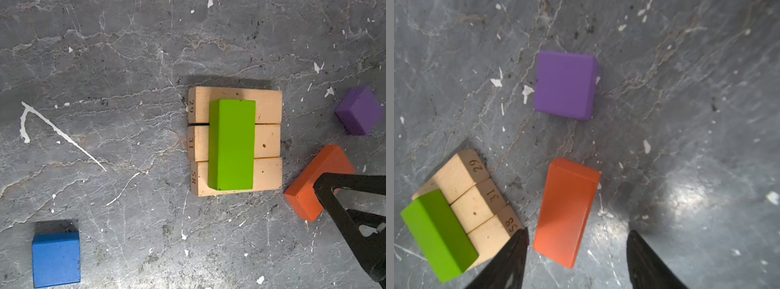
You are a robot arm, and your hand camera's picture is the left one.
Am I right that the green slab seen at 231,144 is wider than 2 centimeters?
Yes.
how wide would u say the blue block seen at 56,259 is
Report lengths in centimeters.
roughly 3.0 centimeters
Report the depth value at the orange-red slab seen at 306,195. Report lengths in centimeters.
Estimated at 24.1 centimeters.
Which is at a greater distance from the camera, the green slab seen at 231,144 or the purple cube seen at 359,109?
The purple cube is deeper.
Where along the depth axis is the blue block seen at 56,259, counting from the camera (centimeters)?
Roughly 18.8 centimeters from the viewpoint.
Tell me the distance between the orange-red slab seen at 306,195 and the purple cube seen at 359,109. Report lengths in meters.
Roughly 0.085 meters in a straight line.
